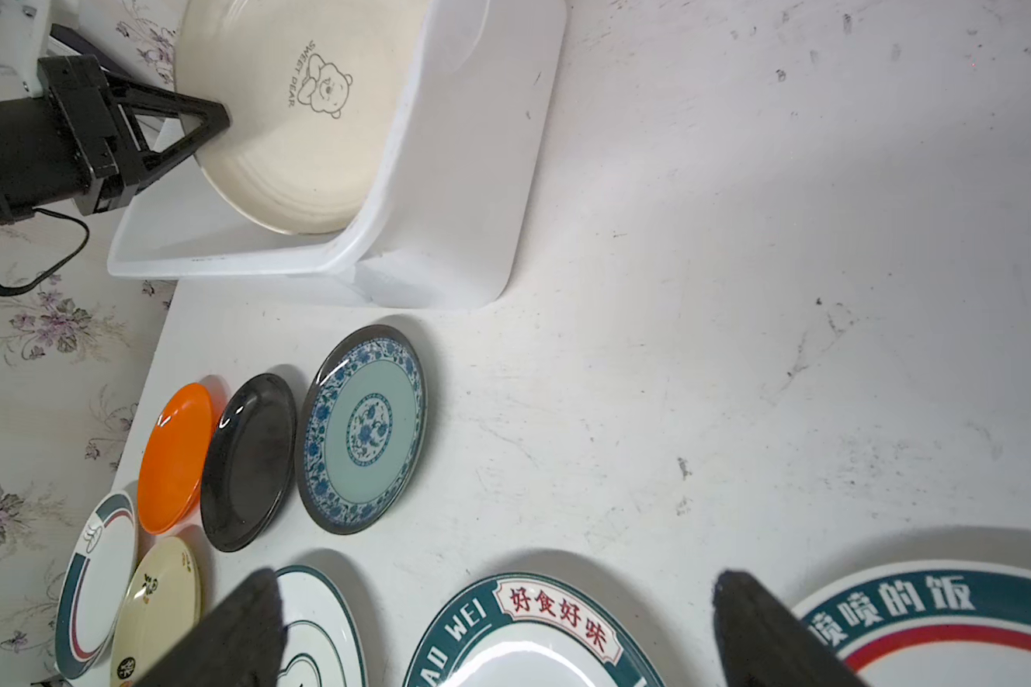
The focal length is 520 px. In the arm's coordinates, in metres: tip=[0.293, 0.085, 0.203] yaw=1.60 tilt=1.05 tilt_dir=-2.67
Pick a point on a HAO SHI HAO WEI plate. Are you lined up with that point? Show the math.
HAO SHI HAO WEI plate: at (1029, 669)
Going straight down, the gripper lands at: (746, 579)
Error right in the picture ≈ 0.088 m
Error up in the picture ≈ -0.025 m
Picture right, in the arm's axes = (cos(yaw), sin(yaw)) = (cos(1.60), sin(1.60)) = (-0.029, 1.000)
Picture up, in the arm's axes = (-sin(yaw), cos(yaw)) = (-1.000, -0.029)
Move = error right · picture right + error up · picture up = 0.088 · (-0.029, 1.000) + (-0.025) · (-1.000, -0.029) = (0.022, 0.089) m
New position = tip + move = (0.293, 0.085) + (0.022, 0.089) = (0.315, 0.174) m
Length of the move = √(0.022² + 0.089²) = 0.092 m
Lined up (within 0.02 m)? 0.092 ≥ 0.02, so no
